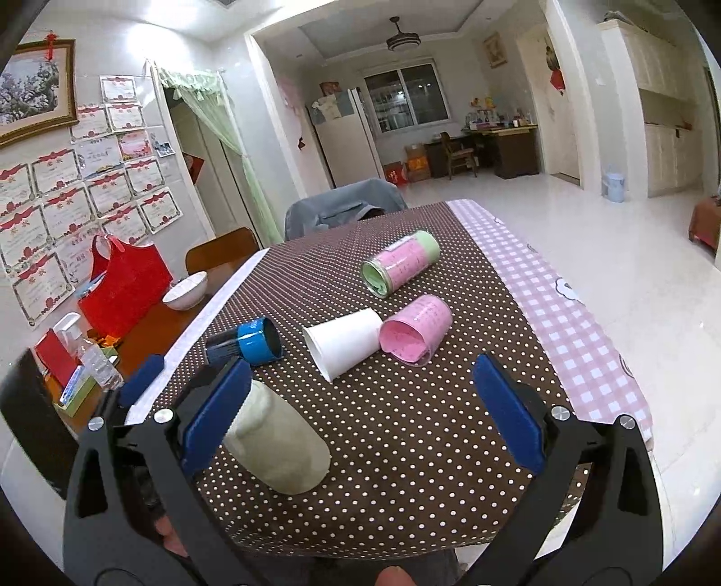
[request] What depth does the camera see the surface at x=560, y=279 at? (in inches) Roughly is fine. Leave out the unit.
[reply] 13
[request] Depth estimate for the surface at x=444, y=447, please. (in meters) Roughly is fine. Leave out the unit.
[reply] 0.21
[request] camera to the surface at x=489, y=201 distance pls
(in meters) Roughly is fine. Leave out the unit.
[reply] 2.76
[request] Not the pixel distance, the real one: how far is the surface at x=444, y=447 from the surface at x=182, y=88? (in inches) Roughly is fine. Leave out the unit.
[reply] 91
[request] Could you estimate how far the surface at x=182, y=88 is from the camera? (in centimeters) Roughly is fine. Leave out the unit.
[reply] 131
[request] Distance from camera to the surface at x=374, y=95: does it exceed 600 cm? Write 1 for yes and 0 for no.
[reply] 0
